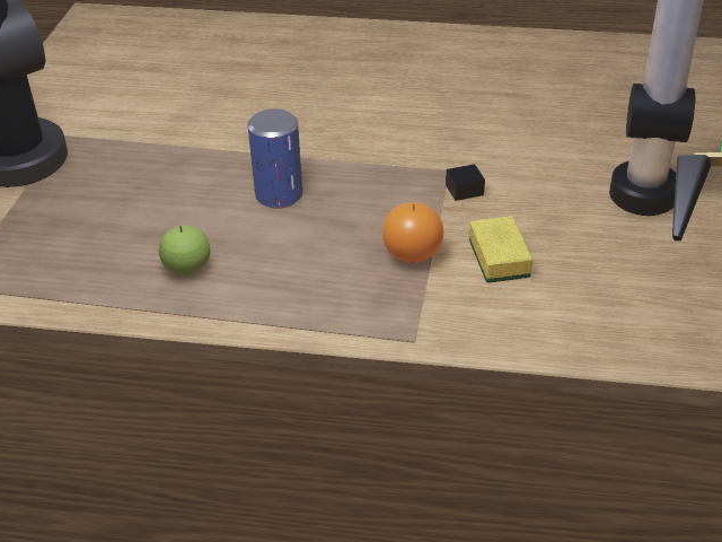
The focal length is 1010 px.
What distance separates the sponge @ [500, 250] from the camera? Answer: 1.25 meters.
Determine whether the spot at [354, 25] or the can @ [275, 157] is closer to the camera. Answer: The can @ [275, 157].
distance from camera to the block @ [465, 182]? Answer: 1.37 meters.
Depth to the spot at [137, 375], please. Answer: 2.33 meters.
